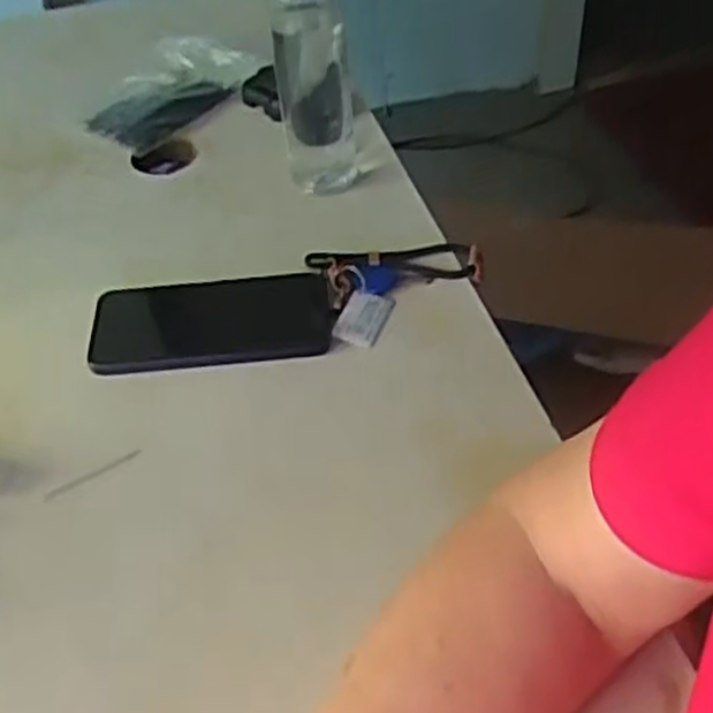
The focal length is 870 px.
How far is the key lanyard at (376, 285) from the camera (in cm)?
63.3
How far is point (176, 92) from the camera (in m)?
0.800
